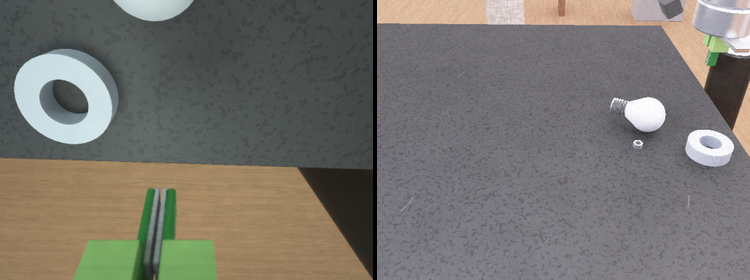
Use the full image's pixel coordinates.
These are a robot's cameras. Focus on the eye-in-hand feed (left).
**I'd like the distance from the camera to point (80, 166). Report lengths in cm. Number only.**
105.9

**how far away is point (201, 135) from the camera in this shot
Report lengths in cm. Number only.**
20.2

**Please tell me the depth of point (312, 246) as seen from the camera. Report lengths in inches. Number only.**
52.1

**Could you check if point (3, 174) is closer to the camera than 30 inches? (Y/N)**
N

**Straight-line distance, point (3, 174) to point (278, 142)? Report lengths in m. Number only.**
1.235

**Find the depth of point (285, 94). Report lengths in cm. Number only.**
18.5

